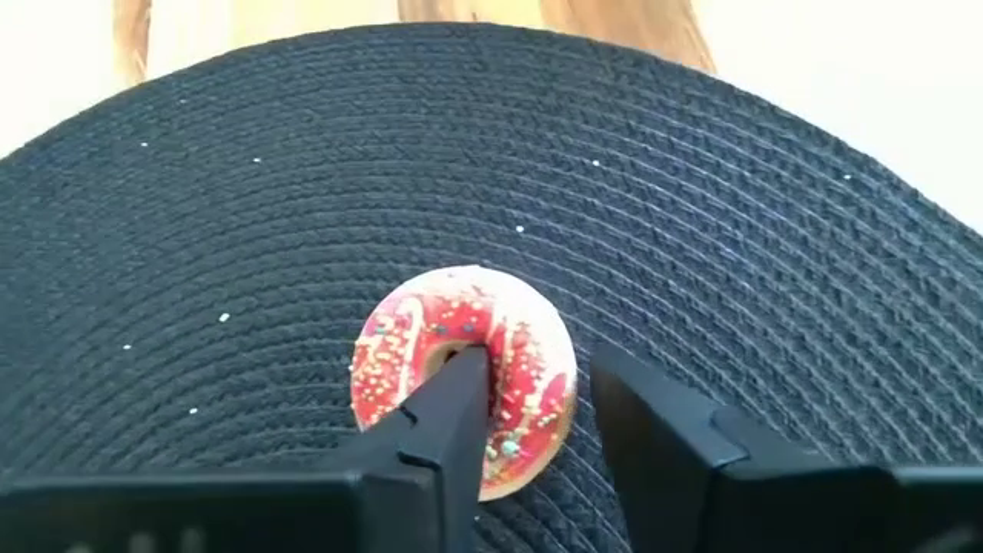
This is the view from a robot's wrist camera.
How far sideways must you move the gripper to be aligned with the red-frosted donut at (522, 366)?
About 0.6 cm to the left, I think.
From where this photo was taken, how far away is the red-frosted donut at (522, 366)?
10.0 cm.
